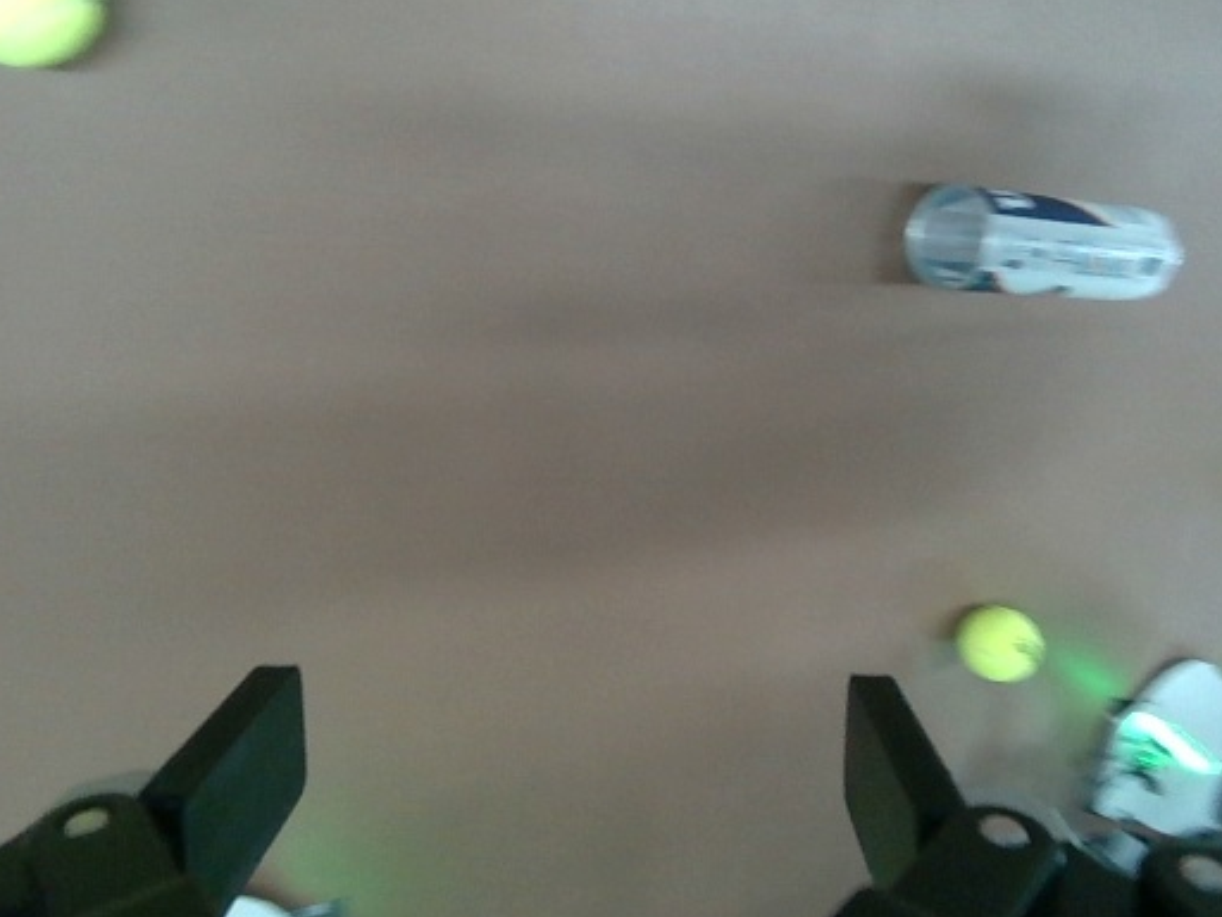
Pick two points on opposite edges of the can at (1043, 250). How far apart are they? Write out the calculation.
Physical size: about 6.8 cm
Opposite edges: (1039, 294), (1048, 199)
Apparent size = sqrt((1048 - 1039)^2 + (294 - 199)^2) = 95 px
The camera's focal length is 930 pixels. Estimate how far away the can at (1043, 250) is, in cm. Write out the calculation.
Distance from the camera = focal length * physical size / apparent size = 930 * 6.8 / 95 = 66.6 cm
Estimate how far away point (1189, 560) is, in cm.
100.1
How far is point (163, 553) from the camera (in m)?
0.534
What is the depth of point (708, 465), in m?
0.677
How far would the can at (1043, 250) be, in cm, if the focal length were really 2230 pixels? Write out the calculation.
Distance from the camera = focal length * physical size / apparent size = 2230 * 6.8 / 95 = 159.6 cm
